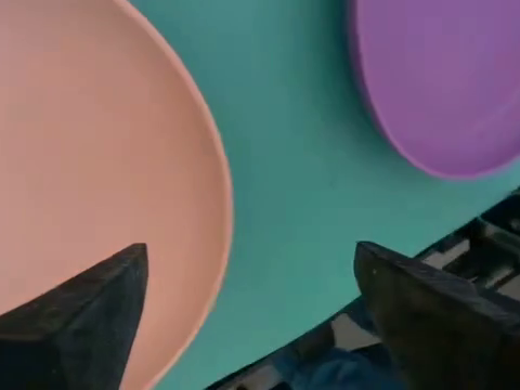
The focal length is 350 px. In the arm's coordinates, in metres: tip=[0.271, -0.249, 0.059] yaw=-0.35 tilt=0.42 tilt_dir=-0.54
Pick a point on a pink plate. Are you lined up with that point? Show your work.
Pink plate: pixel (49, 160)
Where the gripper would land: (209, 212)
Gap right in the picture ≈ -0.054 m
Gap up in the picture ≈ 0.023 m
Picture right, in the arm's axes = (cos(yaw), sin(yaw)) = (cos(-0.35), sin(-0.35)) = (0.939, -0.343)
Picture up, in the arm's axes = (-sin(yaw), cos(yaw)) = (0.343, 0.939)
Move = gap right * picture right + gap up * picture up = -0.054 * (0.939, -0.343) + 0.023 * (0.343, 0.939) = (-0.043, 0.040) m
New position = tip + move = (0.271, -0.249) + (-0.043, 0.040) = (0.228, -0.209) m
Distance to move = sqrt((-0.043)^2 + 0.040^2) = 0.059 m
Lined up (within 0.02 m)? 0.059 >= 0.02, so no
